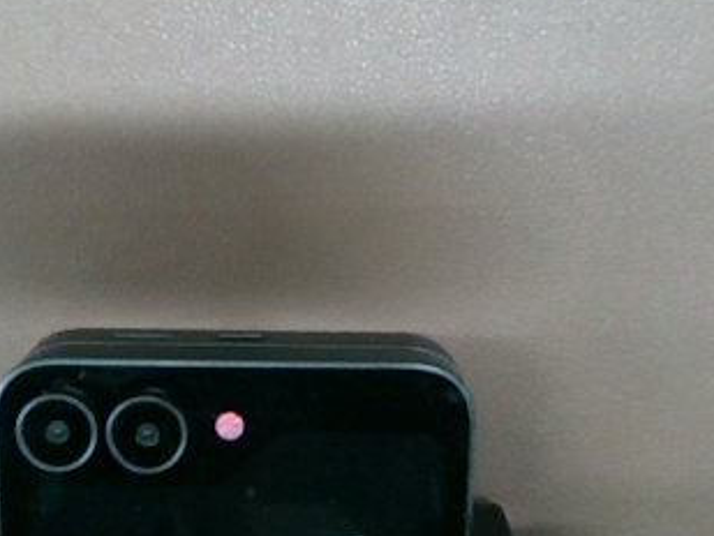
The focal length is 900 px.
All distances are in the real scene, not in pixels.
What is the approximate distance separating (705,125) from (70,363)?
0.103 m

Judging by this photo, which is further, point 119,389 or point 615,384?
point 615,384

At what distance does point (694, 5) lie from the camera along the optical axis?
138 millimetres

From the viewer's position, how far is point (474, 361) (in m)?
0.148

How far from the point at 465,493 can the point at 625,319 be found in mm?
38

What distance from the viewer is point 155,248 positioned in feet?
0.460

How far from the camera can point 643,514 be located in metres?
0.155

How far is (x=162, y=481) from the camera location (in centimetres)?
13.2

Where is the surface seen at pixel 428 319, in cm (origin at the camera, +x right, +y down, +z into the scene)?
(1.1, 0.8, 14.6)

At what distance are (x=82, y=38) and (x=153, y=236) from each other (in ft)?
0.107

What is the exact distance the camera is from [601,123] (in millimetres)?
141

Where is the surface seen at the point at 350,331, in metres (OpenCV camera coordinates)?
(-0.001, 0.010, 0.143)

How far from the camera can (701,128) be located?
0.142 m

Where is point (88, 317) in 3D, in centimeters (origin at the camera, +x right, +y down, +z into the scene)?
(-4.3, 0.8, 14.2)

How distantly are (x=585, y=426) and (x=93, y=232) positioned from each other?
86 mm

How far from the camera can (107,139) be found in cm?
13.6

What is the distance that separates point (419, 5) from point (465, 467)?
70mm

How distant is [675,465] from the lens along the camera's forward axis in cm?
15.4

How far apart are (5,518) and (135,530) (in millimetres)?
19
